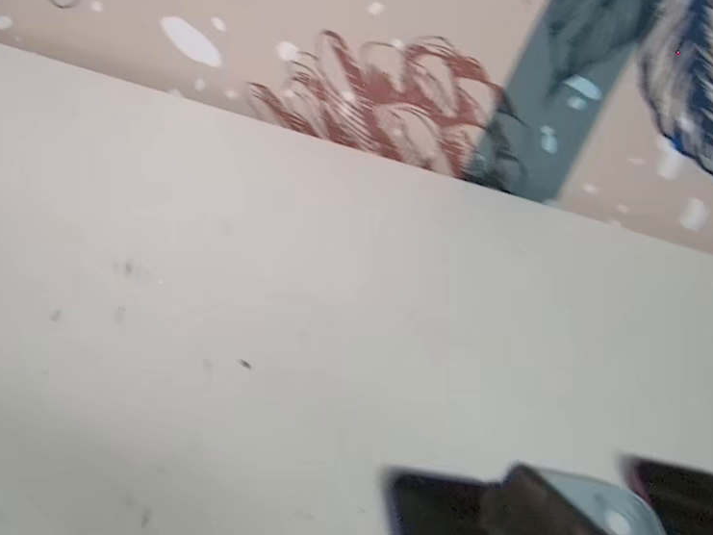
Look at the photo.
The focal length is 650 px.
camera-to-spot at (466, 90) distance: 61.5 centimeters
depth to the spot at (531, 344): 53.3 centimeters
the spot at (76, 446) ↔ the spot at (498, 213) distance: 42.0 centimeters
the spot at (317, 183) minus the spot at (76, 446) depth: 22.9 centimeters
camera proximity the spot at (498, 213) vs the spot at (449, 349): the spot at (449, 349)
